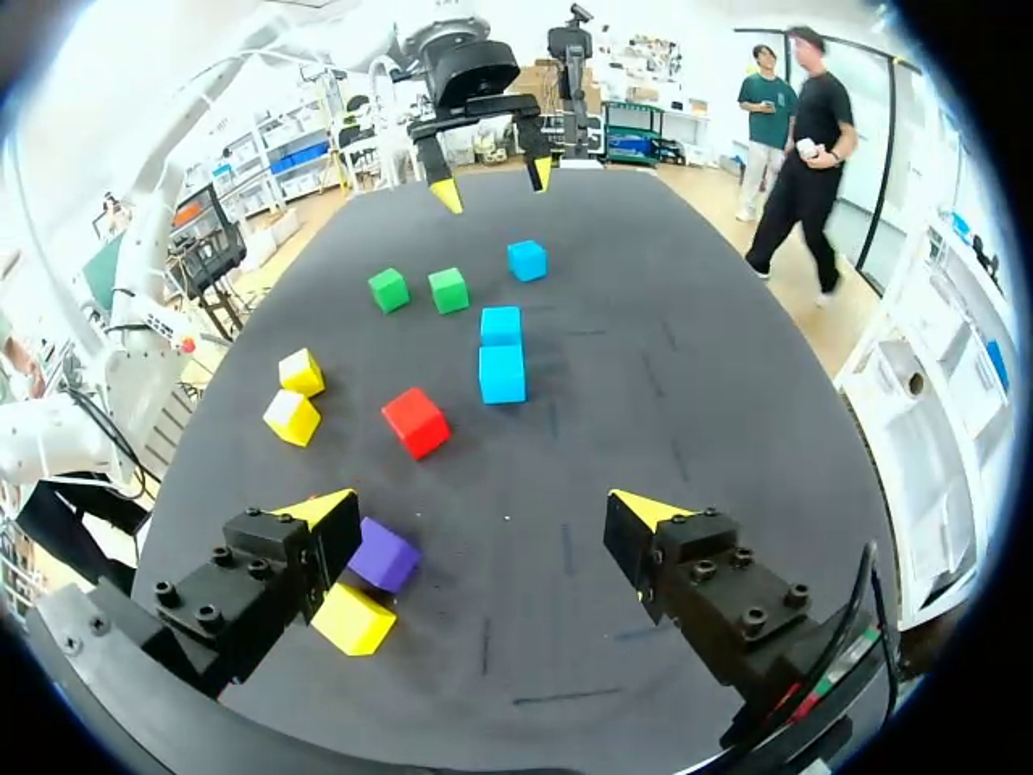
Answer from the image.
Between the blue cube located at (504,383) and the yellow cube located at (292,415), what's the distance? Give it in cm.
Straight line: 15.8 centimeters.
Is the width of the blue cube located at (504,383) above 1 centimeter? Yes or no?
yes
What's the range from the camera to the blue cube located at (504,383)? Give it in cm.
Maybe 23.1 centimeters.
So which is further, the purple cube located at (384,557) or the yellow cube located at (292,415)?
That would be the yellow cube.
